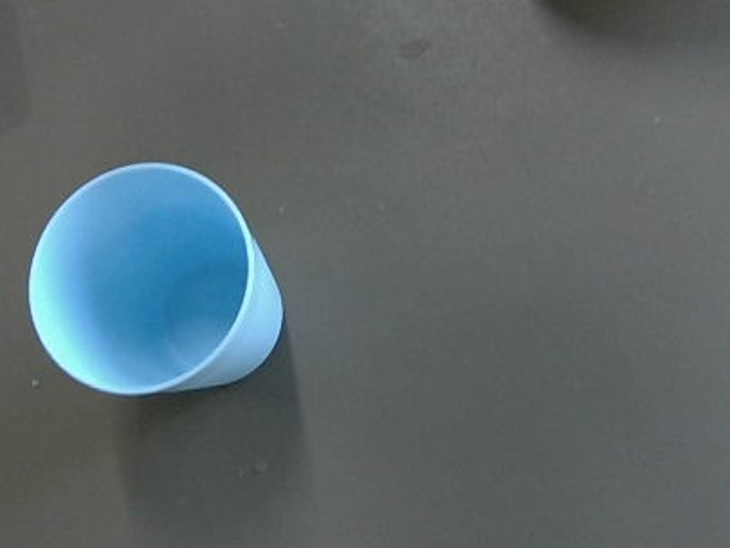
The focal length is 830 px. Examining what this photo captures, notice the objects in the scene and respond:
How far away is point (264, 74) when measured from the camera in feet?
1.201

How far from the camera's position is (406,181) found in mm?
346

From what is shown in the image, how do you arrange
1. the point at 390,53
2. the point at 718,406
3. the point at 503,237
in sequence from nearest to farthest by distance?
the point at 718,406 < the point at 503,237 < the point at 390,53

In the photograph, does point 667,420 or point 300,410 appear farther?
point 300,410

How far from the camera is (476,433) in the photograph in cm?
31.9

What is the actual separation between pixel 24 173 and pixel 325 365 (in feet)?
0.545

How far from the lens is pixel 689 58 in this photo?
340mm

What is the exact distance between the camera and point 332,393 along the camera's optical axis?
0.331 m

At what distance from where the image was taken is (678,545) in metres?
0.301

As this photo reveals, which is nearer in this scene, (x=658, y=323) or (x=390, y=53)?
(x=658, y=323)

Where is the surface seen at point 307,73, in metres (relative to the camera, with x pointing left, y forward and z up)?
(0.025, 0.363, 0.087)

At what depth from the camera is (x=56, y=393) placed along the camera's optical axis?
0.347m

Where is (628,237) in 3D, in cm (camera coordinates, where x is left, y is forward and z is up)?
(-10.1, 32.8, 1.4)

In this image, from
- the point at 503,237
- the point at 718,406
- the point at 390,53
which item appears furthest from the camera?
the point at 390,53

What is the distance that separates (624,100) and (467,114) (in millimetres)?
62

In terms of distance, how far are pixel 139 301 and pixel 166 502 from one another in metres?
0.081

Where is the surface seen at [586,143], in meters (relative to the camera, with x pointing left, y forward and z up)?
(-0.088, 0.338, 0.052)

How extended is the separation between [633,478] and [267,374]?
0.144 meters

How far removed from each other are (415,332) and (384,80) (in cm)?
10.9

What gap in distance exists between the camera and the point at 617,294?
324 mm

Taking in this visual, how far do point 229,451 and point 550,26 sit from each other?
0.718 feet

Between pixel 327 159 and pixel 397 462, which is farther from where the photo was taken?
pixel 327 159

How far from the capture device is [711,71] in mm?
338
